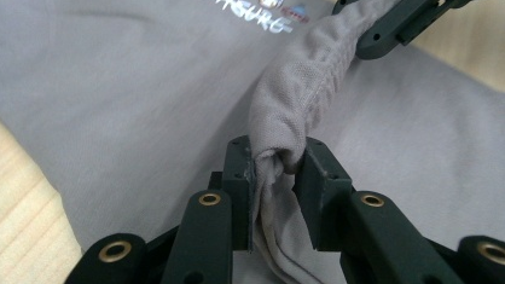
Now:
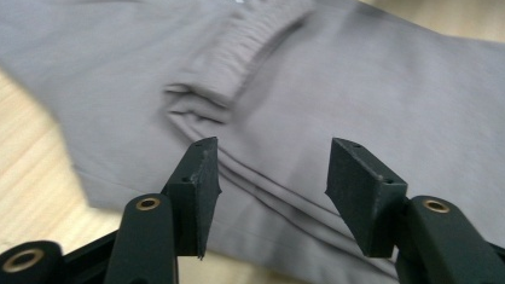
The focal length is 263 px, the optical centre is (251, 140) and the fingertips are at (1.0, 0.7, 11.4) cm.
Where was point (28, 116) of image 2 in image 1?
[12, 161]
